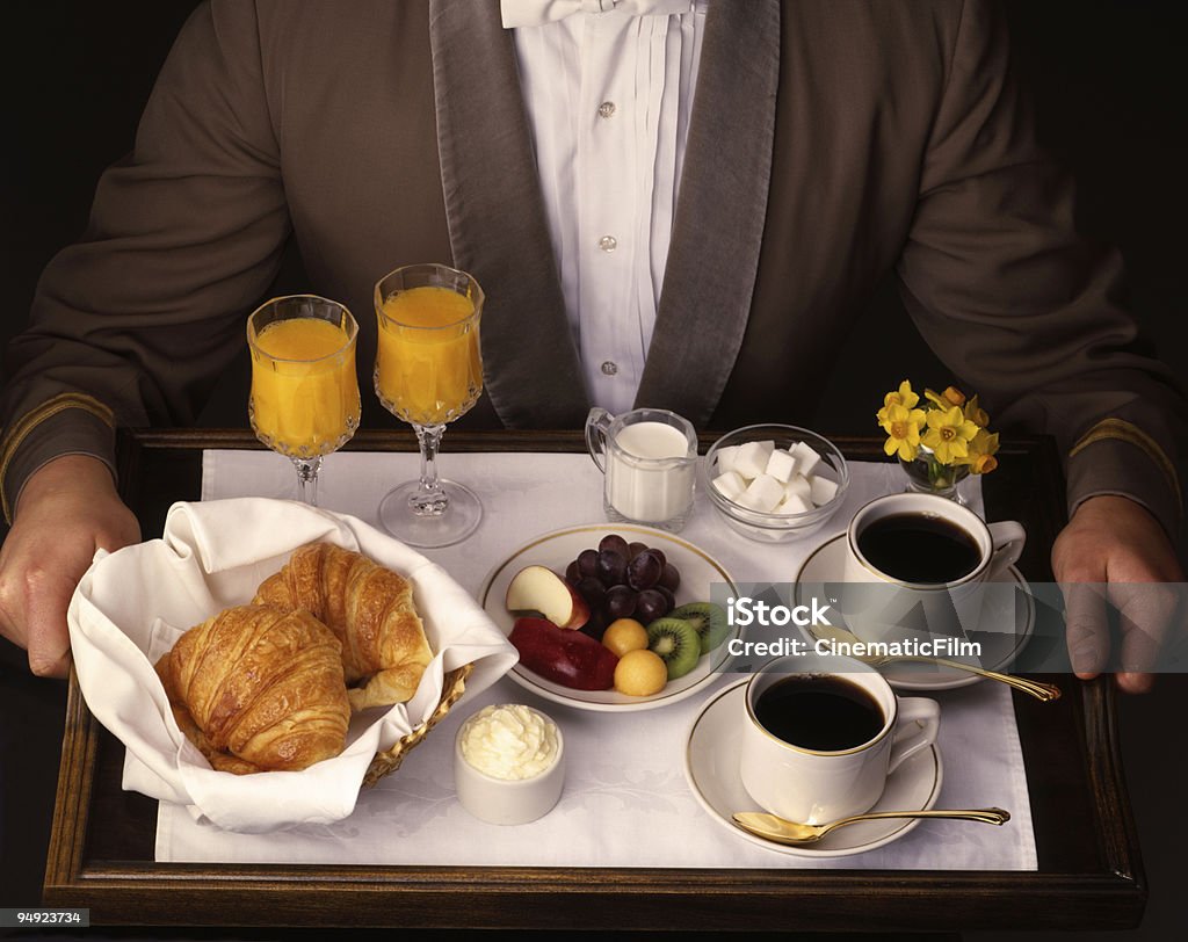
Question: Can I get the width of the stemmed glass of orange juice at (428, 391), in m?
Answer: 0.06

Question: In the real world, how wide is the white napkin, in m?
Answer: 0.23

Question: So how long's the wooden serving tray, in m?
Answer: 0.54

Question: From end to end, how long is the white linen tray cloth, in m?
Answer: 0.46

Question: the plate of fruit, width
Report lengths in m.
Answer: 0.14

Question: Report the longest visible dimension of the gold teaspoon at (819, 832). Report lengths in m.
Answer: 0.14

